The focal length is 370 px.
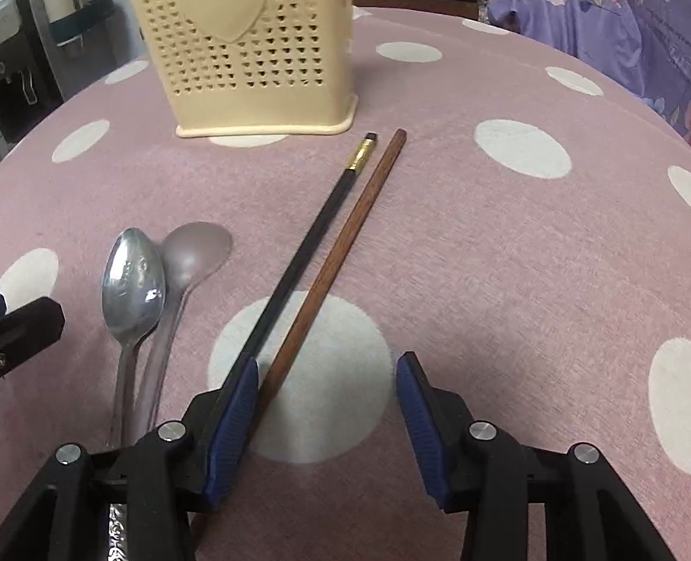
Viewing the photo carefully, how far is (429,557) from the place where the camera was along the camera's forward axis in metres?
0.091

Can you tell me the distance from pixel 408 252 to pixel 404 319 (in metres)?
0.035

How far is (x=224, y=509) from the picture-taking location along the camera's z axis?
0.334 ft

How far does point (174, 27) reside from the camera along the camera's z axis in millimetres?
166

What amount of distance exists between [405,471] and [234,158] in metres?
0.196

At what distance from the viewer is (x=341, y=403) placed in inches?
4.91

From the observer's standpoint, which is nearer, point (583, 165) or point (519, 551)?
point (519, 551)

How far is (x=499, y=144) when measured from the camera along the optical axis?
215 mm

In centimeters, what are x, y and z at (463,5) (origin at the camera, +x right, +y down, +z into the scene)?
(24.7, -55.1, 55.4)

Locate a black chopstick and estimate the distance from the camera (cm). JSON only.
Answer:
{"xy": [311, 236], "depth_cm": 16.7}

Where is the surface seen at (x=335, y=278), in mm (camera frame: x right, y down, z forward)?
(-4, -1, 157)

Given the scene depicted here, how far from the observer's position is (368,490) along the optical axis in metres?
0.106

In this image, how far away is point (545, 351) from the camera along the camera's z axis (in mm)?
131

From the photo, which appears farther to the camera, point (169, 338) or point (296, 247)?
point (296, 247)

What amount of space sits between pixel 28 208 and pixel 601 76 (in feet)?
2.050

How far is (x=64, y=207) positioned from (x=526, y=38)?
0.577 m

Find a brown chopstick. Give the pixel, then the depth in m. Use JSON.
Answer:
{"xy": [346, 236], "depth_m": 0.165}

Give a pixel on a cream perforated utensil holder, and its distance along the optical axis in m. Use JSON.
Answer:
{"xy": [245, 34], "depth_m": 0.172}

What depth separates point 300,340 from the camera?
138 millimetres

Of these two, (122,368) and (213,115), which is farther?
(213,115)
